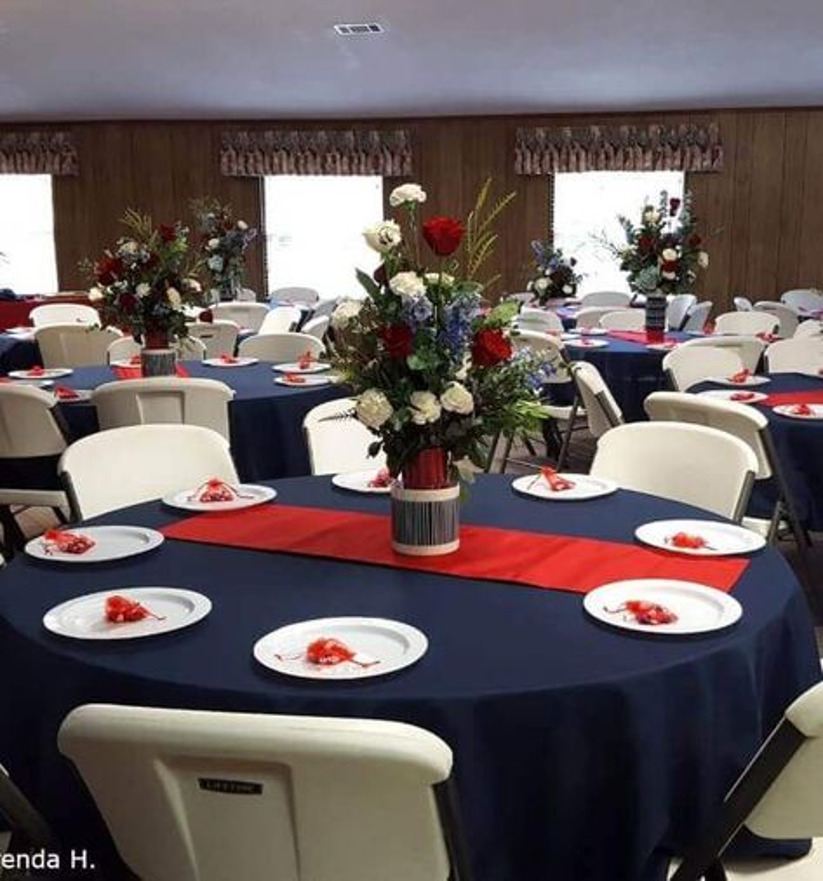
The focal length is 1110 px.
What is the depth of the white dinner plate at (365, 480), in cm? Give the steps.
Edge pixels: (331, 483), (390, 481)
True size ≈ 15.1 cm
Apparent size = √((390 - 331)² + (483 - 481)²) = 59 px
Distance = focal length × true size / apparent size = 1110 × 15.1 / 59 = 284.1 cm
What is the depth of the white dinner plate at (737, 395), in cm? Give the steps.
Edge pixels: (704, 391), (764, 401)
True size ≈ 22.7 cm
Apparent size = √((764 - 704)² + (401 - 391)²) = 61 px
Distance = focal length × true size / apparent size = 1110 × 22.7 / 61 = 413.1 cm
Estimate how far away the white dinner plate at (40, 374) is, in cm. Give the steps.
Edge pixels: (8, 374), (72, 373)
True size ≈ 28.4 cm
Apparent size = √((72 - 8)² + (374 - 373)²) = 64 px
Distance = focal length × true size / apparent size = 1110 × 28.4 / 64 = 492.6 cm
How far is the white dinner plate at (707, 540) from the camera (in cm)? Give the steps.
Edge pixels: (634, 534), (766, 542)
True size ≈ 27.6 cm
Apparent size = √((766 - 634)² + (542 - 534)²) = 132 px
Distance = focal length × true size / apparent size = 1110 × 27.6 / 132 = 232.1 cm
